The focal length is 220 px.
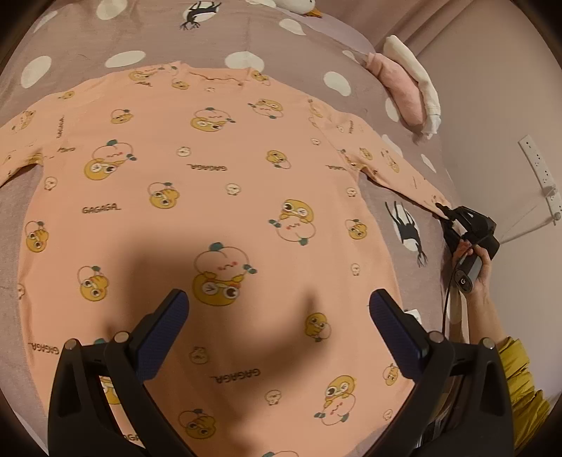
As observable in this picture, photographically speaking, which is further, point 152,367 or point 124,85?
point 124,85

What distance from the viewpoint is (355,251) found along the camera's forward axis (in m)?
0.207

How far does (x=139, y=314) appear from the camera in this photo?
0.351 ft

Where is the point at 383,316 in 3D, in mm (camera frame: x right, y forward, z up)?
(50, 90, -42)

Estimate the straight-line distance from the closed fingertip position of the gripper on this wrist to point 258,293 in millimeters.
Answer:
28

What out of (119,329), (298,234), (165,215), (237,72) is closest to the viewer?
(119,329)

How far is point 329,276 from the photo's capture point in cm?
18.3

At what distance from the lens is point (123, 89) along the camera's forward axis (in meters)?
0.161

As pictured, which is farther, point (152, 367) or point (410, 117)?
point (410, 117)

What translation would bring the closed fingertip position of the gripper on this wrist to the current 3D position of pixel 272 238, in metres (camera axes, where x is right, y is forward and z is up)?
(-0.007, 0.042, 0.028)

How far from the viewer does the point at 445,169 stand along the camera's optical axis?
55.5 cm

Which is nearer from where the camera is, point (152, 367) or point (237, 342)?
point (152, 367)

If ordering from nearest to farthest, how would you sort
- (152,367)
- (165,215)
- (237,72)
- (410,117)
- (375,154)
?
(152,367) < (165,215) < (237,72) < (375,154) < (410,117)

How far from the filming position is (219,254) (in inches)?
5.85

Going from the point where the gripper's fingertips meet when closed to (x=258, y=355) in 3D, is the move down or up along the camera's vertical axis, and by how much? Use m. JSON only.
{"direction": "down", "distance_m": 0.052}

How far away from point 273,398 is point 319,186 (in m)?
0.201

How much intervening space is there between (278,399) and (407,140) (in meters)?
0.581

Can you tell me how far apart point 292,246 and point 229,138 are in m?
0.122

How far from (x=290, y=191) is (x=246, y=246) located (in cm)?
7.3

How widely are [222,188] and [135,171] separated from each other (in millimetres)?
77

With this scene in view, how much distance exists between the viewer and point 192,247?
0.142m

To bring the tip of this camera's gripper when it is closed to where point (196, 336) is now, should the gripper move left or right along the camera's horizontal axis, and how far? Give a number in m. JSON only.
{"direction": "left", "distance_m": 0.055}

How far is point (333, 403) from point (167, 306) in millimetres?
153

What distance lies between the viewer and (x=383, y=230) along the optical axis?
9.68 inches

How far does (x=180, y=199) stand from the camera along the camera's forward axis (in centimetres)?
15.1

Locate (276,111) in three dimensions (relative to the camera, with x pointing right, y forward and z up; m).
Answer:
(-0.007, 0.248, 0.153)

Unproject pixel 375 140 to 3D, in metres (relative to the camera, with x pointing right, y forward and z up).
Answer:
(0.171, 0.342, 0.163)
